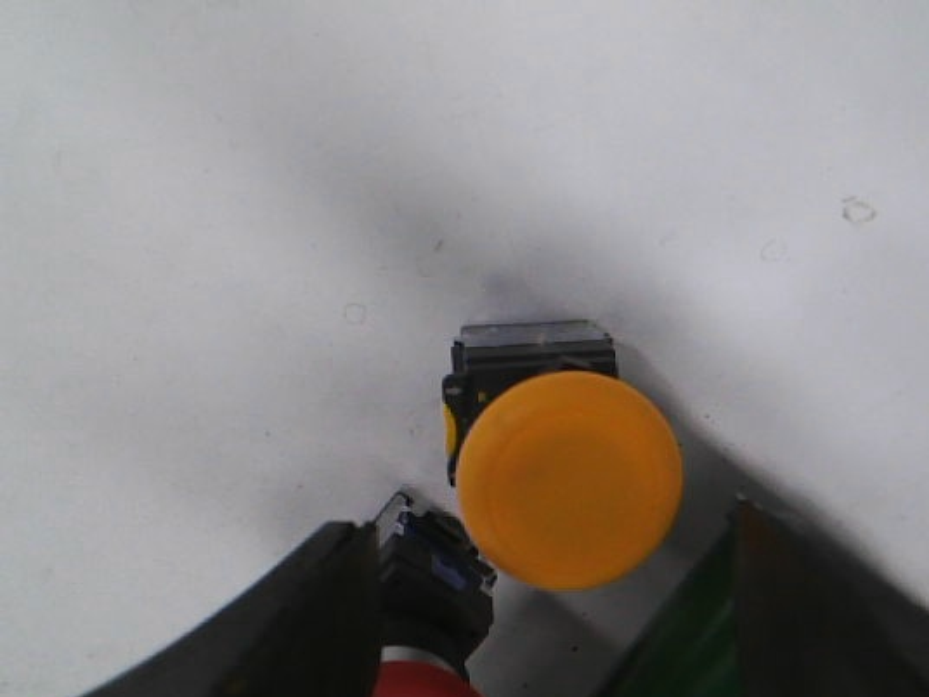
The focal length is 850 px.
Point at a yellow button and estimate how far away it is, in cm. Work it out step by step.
Pixel: (572, 460)
Endpoints: (458, 480), (682, 480)
Size in the image = 682 - 458 = 224 px
Actual size ≈ 3.9 cm
Depth = focal length × actual size / size in the image = 850 × 3.9 / 224 = 14.8 cm
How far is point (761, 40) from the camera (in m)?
0.207
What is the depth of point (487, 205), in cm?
20.7
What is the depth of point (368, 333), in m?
0.209
